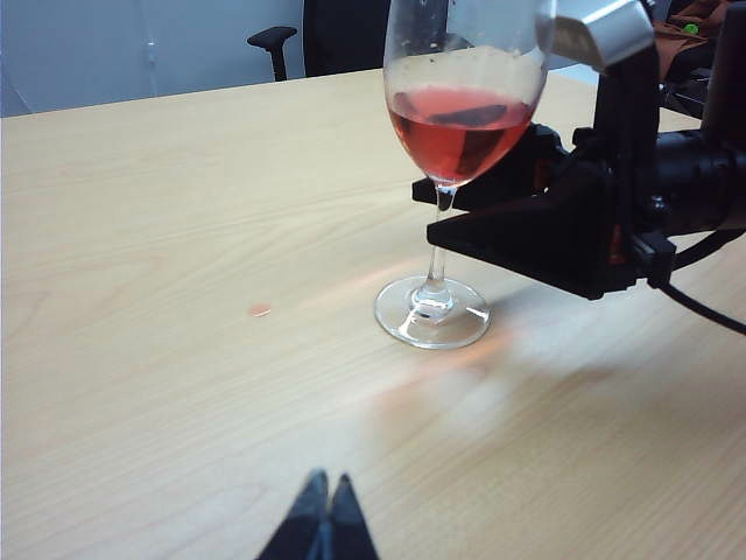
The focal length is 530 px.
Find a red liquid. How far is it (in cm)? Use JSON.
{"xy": [455, 131], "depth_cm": 21.9}
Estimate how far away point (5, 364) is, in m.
0.291
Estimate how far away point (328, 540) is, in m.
0.216
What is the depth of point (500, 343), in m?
0.323
